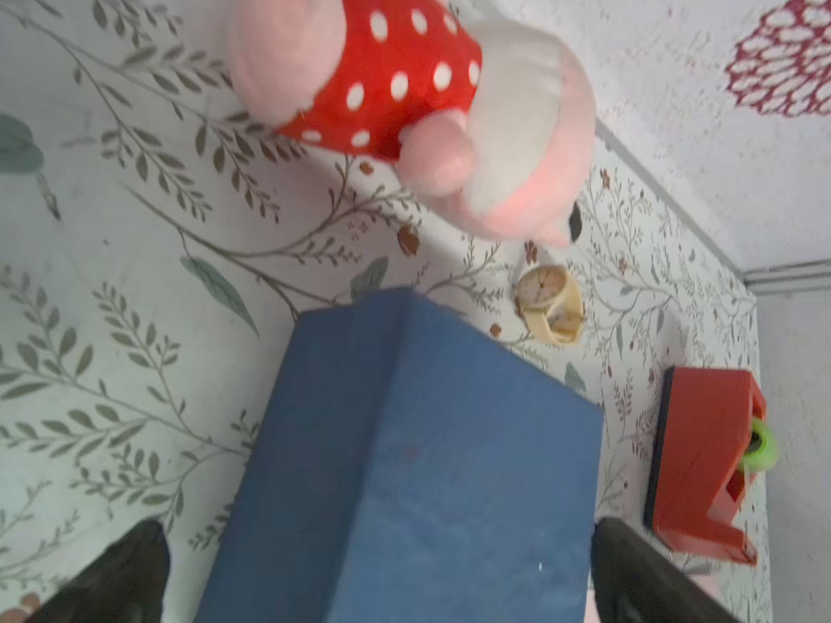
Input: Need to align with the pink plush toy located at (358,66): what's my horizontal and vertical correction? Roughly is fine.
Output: I'd say 0 in to the left and 3 in up.
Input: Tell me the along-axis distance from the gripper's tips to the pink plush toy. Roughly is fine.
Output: Approx. 4 in.
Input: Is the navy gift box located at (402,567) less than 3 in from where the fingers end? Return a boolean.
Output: true
